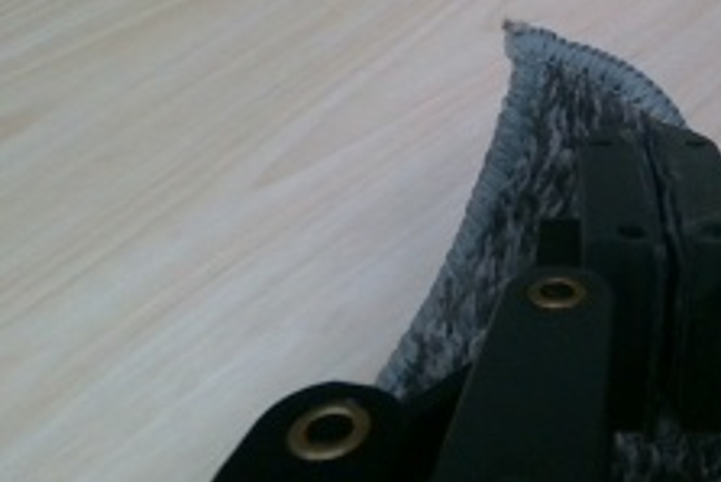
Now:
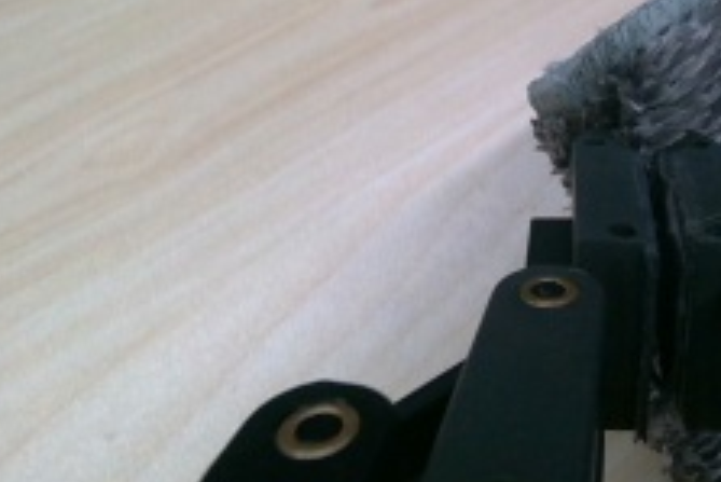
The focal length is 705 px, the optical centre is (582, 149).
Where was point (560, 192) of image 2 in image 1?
hidden
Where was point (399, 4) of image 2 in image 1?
[288, 179]
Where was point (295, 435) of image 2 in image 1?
on the gripper
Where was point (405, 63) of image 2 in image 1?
[293, 262]
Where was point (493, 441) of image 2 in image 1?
on the gripper
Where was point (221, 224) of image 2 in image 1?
out of view
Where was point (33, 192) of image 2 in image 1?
out of view
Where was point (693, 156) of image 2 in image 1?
on the gripper
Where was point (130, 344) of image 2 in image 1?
out of view
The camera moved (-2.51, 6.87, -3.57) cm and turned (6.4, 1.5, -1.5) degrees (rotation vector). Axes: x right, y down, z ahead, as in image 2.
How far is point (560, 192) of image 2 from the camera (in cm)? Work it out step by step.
Same point in image 1: hidden, so can't triangulate
Estimated depth ~ 18.0 cm
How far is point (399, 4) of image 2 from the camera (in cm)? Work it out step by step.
Same point in image 1: (288, 179)
Lens distortion: small
Without the rotation = (288, 179) rotated by (-6.4, -1.5, 1.5) degrees = (261, 251)
Shift in y = 251 - 4 = 247 px
Pixels from centre = 251 - 149 = 102 px
Depth = (focal length * move down - pixels from centre * move ahead) / shift = (705 * 6.87 - 102 * (-3.57)) / 247 = (4843.35 - (-364.14)) / 247 = 5207.49 / 247 = 21.1 cm
